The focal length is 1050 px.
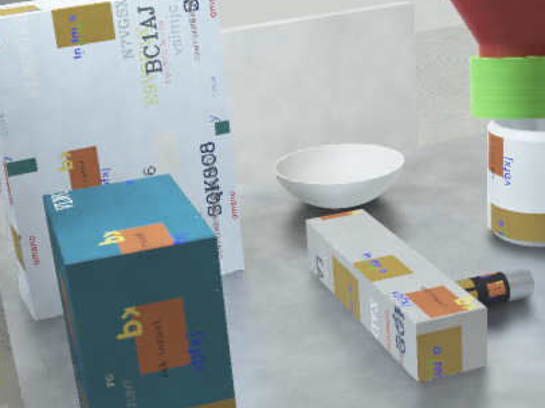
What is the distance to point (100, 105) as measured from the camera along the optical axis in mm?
711

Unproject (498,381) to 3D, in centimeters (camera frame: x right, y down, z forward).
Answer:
(13.1, 10.3, 60.1)

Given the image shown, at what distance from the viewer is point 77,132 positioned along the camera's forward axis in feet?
2.329

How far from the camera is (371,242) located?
71.6cm

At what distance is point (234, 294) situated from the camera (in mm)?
750

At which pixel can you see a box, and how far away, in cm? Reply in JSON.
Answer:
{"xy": [104, 110], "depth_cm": 71.4}

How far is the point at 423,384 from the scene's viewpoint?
60.6 centimetres

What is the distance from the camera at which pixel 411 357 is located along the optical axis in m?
0.611

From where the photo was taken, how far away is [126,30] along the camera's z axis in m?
0.705

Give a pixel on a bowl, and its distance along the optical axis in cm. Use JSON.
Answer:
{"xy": [338, 169], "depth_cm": 96.1}

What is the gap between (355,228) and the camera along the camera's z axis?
74.2cm
